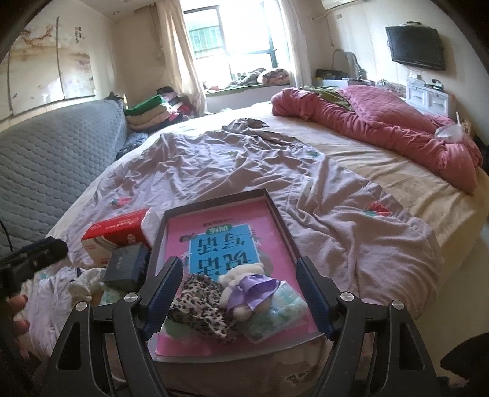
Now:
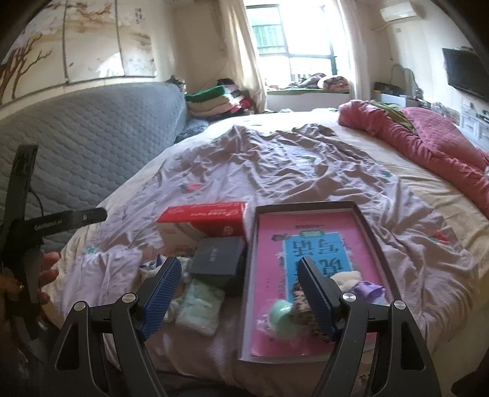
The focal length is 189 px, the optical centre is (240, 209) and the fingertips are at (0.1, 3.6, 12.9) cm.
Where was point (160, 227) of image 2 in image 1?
[84, 244]
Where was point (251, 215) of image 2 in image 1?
[155, 220]
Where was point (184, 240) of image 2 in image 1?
[105, 253]
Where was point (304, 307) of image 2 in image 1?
[172, 305]
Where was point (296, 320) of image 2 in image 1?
[171, 318]
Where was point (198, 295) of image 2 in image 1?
[109, 301]
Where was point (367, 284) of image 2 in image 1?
[256, 277]
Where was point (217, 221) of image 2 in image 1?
[123, 231]
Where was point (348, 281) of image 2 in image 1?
[242, 274]
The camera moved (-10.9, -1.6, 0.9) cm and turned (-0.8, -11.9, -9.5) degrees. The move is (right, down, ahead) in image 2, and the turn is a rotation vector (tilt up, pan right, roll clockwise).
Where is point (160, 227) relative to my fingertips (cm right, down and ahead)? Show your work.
Same point in image 1: (84, 244)
Lens distortion: too large to triangulate
Depth: about 33.7 cm
Right of the camera: about -15.4 cm
Down from the camera: about 3.5 cm
From the fingertips = (right, down, depth) - fingertips = (-15.4, 3.5, 33.7) - (0.1, 3.6, 12.9) = (-15.5, -0.1, 20.8) cm
Would closing now pinch that exact spot? no
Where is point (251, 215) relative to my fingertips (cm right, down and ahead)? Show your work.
Same point in image 1: (155, 220)
Lens distortion: too large to triangulate
Depth: about 34.9 cm
Right of the camera = (x - centre x) * depth / focal length = (251 - 240) * 34.9 / 189 = 2.0 cm
Down from the camera = (y - centre y) * depth / focal length = (215 - 209) * 34.9 / 189 = 1.1 cm
From the fingertips = (right, down, depth) - fingertips = (2.0, 1.1, 34.9) - (0.1, 3.6, 12.9) = (1.9, -2.5, 22.0) cm
Would closing now pinch that exact spot? no
